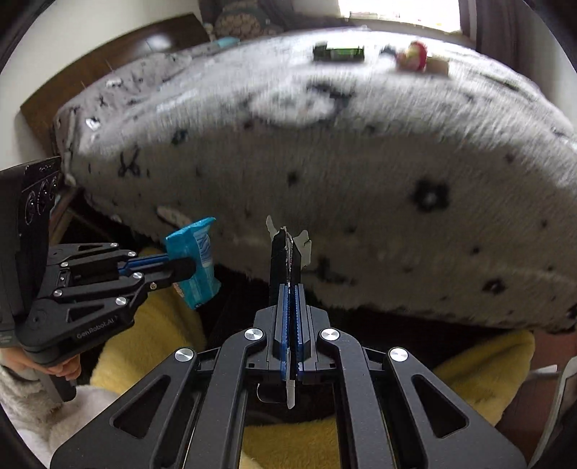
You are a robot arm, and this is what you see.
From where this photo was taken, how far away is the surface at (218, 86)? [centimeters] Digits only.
26.2
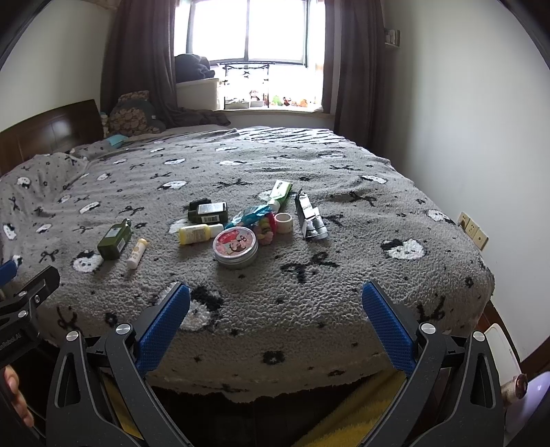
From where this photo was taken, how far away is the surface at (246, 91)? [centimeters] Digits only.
202.9
